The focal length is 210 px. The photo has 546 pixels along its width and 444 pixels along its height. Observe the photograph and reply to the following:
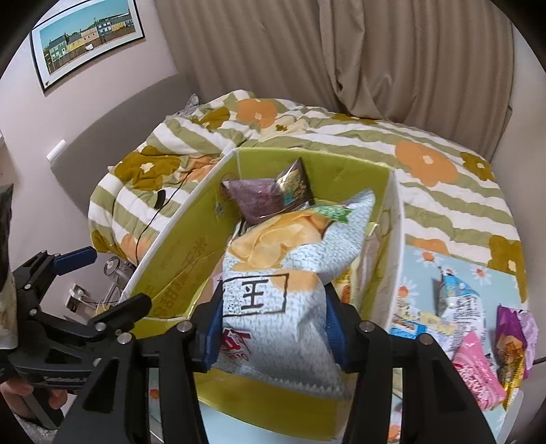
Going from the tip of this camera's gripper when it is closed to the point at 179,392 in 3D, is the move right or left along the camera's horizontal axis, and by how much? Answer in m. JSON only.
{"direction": "left", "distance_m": 0.029}

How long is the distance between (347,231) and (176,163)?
2.985ft

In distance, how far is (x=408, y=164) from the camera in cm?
66.3

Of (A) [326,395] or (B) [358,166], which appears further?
(B) [358,166]

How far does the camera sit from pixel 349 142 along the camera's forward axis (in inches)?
30.57

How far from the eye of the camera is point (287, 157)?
11.55 inches

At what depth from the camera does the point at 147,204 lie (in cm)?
73.2

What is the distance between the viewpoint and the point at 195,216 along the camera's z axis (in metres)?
0.269

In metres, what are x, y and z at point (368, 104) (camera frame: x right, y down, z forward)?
(0.501, -0.673, 0.866)

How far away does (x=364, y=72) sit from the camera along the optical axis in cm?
75.8

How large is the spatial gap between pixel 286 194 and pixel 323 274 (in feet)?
0.658

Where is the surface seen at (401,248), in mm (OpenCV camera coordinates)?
(119, 14, 168)

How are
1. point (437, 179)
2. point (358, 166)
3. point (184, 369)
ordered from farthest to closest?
point (437, 179)
point (358, 166)
point (184, 369)

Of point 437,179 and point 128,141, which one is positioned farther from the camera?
point 128,141

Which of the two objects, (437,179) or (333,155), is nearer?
(333,155)

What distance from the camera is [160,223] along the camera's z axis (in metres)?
0.694

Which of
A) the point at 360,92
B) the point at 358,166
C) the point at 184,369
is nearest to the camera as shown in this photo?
the point at 184,369

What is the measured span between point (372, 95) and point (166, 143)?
1067 millimetres

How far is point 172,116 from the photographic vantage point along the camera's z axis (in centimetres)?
106.5

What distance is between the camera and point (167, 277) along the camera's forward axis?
23.9cm

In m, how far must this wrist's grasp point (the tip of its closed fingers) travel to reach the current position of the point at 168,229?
0.170

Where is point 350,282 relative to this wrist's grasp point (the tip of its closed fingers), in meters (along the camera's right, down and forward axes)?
(0.093, 0.024, 0.106)

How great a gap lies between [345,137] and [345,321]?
2.971 ft

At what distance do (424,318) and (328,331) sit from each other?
17.9cm

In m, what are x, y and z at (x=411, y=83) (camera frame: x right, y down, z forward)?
(0.755, -0.813, 0.726)

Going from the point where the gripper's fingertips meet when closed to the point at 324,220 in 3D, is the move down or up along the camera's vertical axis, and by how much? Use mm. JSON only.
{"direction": "up", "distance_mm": 43}

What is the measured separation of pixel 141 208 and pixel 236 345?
829mm
